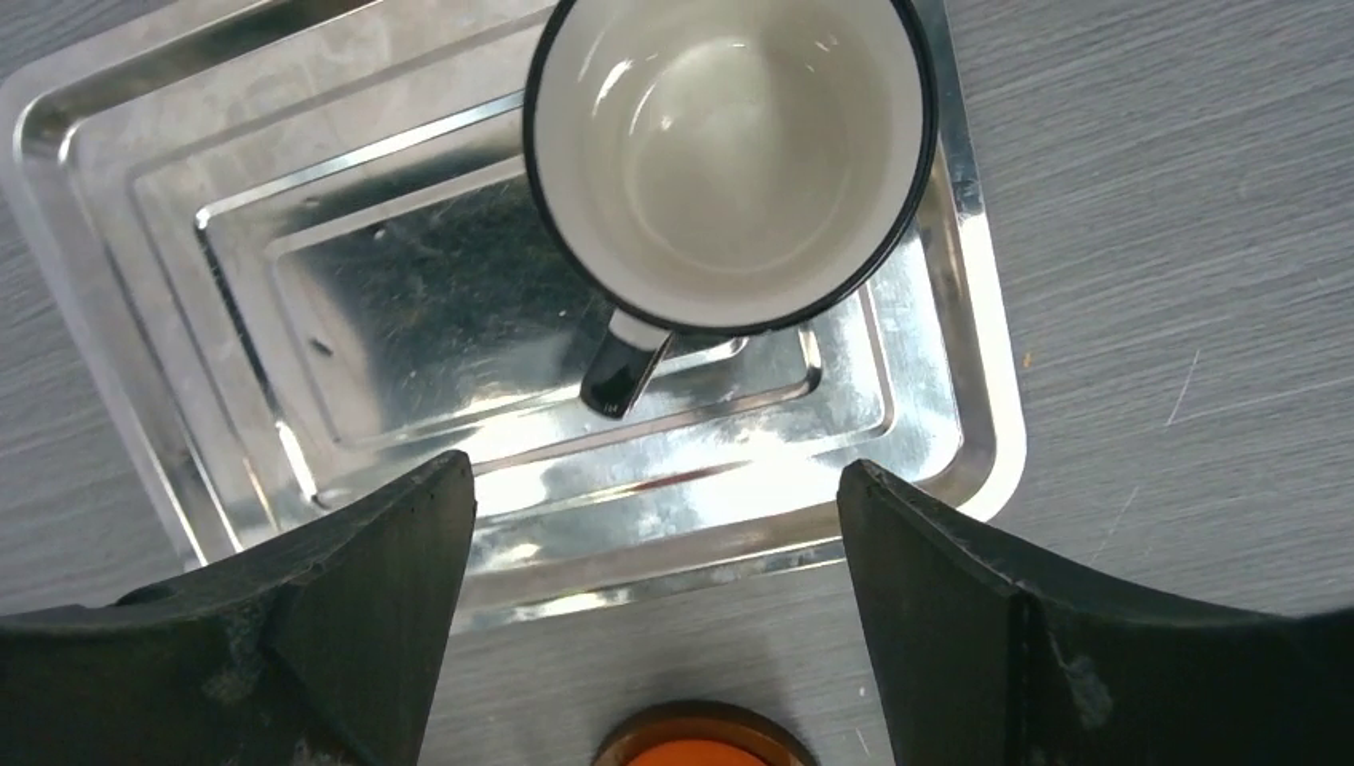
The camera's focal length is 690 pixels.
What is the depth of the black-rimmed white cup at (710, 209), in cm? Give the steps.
True span: about 8.3 cm
Endpoints: (540, 209), (915, 209)
Span in pixels = 915 - 540 = 375 px
Distance from the camera = focal length * true span / span in pixels = 690 * 8.3 / 375 = 15.3 cm
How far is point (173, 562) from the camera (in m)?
0.32
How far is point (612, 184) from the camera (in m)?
0.16
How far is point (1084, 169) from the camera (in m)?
0.23
